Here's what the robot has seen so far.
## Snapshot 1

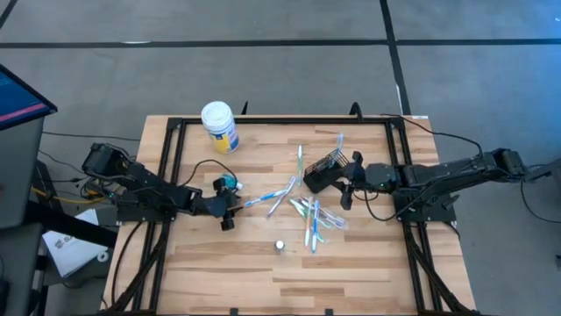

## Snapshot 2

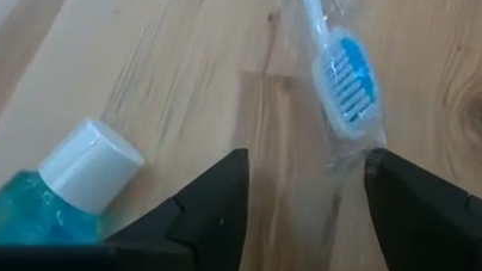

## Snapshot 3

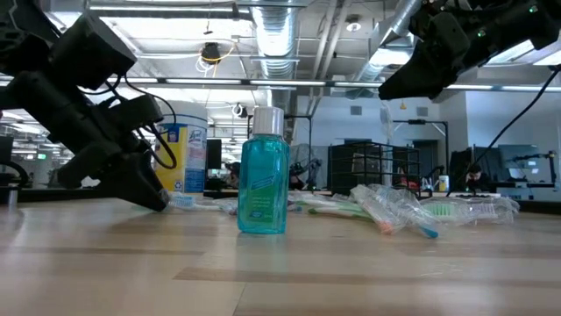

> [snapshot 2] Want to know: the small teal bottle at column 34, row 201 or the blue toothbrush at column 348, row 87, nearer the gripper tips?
the blue toothbrush
